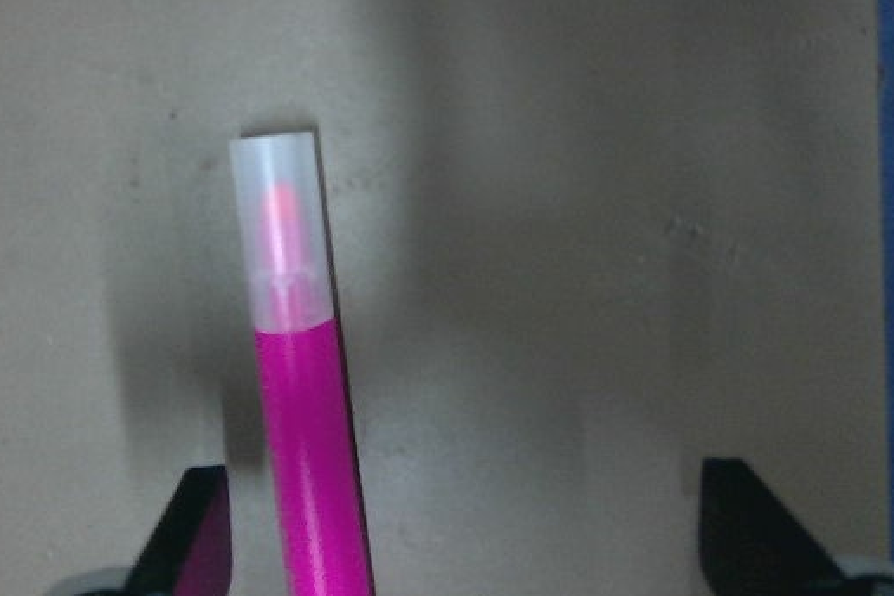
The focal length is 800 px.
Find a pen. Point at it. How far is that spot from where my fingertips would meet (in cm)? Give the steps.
Where the fingertips would meet: at (460, 483), depth ≈ 16.0 cm
Pen: at (276, 174), depth ≈ 15.0 cm
Forward = object depth − fingertip depth = 15.0 − 16.0 = -1.0 cm
Right of the fingertips ≈ -3.5 cm
Down from the fingertips ≈ -6.1 cm
Total distance = √(forward² + right² + down²) = √((-1.0)² + (-3.5)² + (-6.1)²) = 7.1 cm
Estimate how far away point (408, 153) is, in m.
0.16
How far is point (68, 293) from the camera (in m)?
0.16
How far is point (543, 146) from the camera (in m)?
0.15
